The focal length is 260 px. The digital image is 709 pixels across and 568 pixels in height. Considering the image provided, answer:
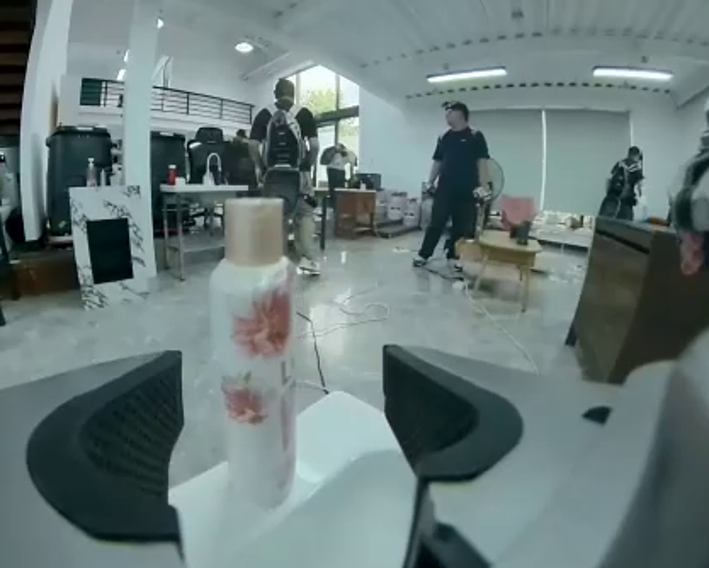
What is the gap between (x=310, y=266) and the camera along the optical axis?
2.27 meters

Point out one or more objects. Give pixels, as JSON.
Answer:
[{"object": "bottle", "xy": [255, 364]}]

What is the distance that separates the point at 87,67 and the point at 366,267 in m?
8.31

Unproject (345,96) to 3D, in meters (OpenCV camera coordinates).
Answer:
(0.001, -4.779, 5.555)

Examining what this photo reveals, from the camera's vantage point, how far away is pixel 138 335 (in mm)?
1092

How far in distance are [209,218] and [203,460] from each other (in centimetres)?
227.8

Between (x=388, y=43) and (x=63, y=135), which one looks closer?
(x=63, y=135)

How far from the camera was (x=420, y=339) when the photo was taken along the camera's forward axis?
153.8 centimetres

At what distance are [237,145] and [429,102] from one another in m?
4.36

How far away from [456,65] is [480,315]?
13.294 feet

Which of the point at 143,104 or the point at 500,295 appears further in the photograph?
the point at 500,295

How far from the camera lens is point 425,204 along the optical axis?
210.45 inches

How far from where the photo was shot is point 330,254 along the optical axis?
3.02m

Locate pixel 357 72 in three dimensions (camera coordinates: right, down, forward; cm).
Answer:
(24.4, -351.2, 348.0)

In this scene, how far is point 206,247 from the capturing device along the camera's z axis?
6.431 feet

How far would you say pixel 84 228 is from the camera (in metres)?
0.99

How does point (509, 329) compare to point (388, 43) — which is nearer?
point (509, 329)

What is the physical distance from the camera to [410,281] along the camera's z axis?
2.44 metres
